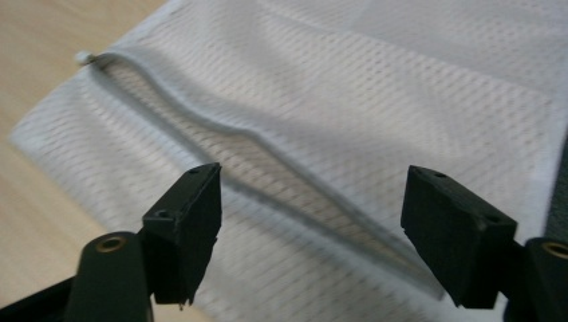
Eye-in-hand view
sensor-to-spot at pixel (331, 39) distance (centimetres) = 20.7
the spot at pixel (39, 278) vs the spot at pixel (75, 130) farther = spot at pixel (75, 130)
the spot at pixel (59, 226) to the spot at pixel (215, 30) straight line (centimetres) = 16.1
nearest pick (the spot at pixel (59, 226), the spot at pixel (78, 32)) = spot at pixel (59, 226)
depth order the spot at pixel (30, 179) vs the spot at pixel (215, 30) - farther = spot at pixel (215, 30)
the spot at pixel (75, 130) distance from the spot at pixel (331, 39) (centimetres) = 18.0
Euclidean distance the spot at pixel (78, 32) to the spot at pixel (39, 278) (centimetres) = 18.2
